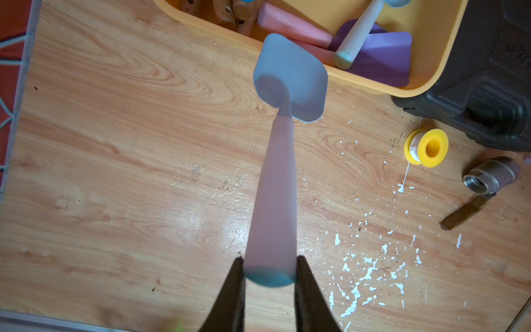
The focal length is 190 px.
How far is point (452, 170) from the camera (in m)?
0.335
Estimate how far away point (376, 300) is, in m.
0.354
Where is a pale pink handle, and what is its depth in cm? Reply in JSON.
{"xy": [277, 21], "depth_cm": 22.5}
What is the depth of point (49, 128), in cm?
24.3
